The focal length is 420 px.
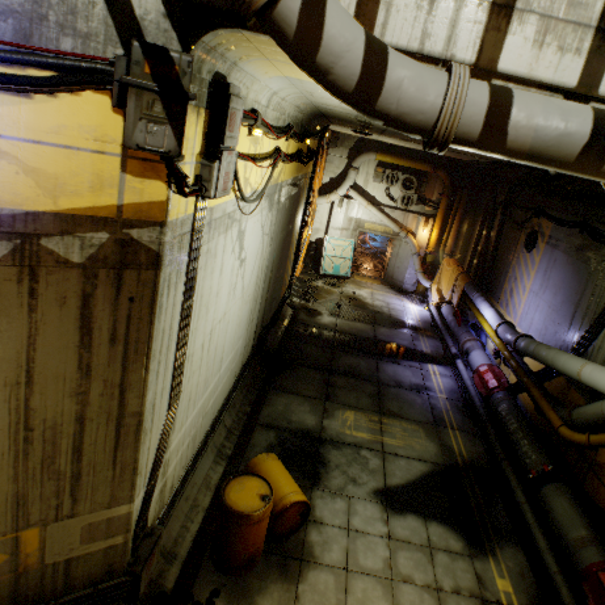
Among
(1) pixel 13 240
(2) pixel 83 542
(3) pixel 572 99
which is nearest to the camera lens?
(3) pixel 572 99

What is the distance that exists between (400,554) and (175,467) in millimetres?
4161

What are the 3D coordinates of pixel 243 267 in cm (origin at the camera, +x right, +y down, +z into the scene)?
(-105, -68, 779)

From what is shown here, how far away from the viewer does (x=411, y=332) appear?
1679cm

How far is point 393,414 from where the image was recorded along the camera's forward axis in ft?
37.4

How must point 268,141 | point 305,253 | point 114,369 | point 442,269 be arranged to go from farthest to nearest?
point 305,253 → point 442,269 → point 268,141 → point 114,369

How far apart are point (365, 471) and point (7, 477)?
6.66 m

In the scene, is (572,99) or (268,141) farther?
(268,141)

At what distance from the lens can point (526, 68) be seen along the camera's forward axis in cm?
307

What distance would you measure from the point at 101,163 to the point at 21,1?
119cm

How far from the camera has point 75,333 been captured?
414cm

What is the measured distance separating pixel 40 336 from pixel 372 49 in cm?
369

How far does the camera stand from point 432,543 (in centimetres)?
790

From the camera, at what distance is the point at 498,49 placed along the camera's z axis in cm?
305

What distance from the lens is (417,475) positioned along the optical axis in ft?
30.9

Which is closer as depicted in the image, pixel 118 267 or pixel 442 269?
pixel 118 267

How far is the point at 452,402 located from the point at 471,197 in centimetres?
1126

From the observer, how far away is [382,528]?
805 centimetres

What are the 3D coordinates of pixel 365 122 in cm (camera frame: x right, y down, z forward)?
(164, -467, 1033)

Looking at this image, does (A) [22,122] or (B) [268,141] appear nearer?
(A) [22,122]

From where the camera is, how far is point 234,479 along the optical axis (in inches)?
275

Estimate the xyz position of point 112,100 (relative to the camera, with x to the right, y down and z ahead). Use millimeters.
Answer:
(-1511, -1629, 3366)

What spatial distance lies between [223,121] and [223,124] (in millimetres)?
26
